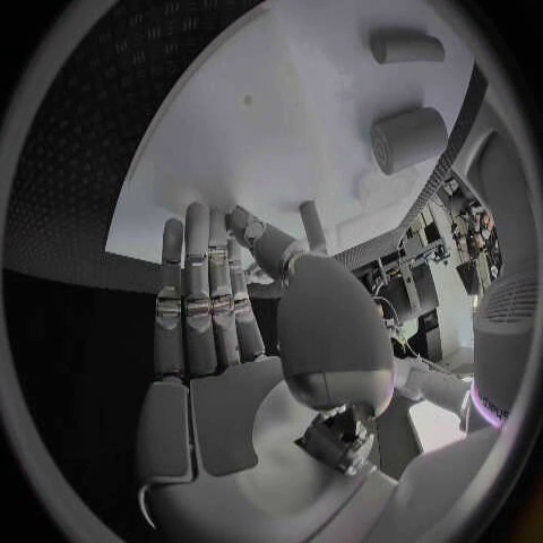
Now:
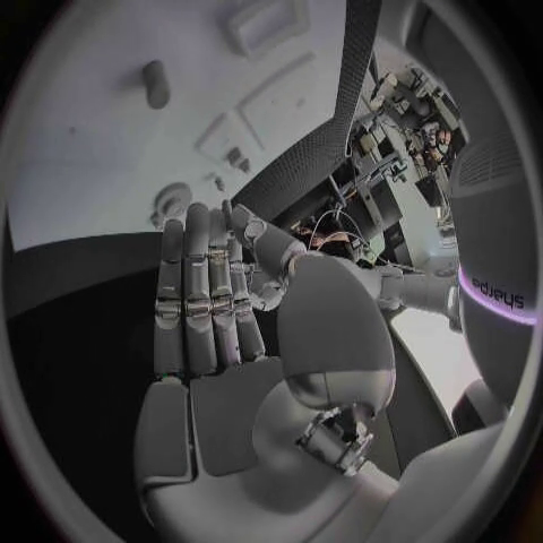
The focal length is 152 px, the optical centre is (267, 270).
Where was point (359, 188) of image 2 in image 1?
[401, 269]
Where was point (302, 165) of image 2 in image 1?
[361, 253]
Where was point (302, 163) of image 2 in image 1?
[362, 251]
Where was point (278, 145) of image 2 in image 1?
[351, 243]
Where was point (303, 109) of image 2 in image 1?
[379, 224]
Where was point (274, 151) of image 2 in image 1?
[346, 245]
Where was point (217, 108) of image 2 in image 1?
[326, 221]
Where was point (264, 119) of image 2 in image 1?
[351, 230]
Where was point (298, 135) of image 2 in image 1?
[367, 237]
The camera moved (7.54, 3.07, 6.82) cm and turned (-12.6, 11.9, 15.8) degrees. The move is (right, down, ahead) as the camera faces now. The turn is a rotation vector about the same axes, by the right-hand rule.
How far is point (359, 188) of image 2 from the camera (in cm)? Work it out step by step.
Match in image 1: (401, 269)
Lens distortion: too large to triangulate
Depth by eye ≈ 104.3 cm
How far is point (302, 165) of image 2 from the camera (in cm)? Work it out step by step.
Match in image 1: (361, 253)
Lens distortion: too large to triangulate
Depth by eye ≈ 39.8 cm
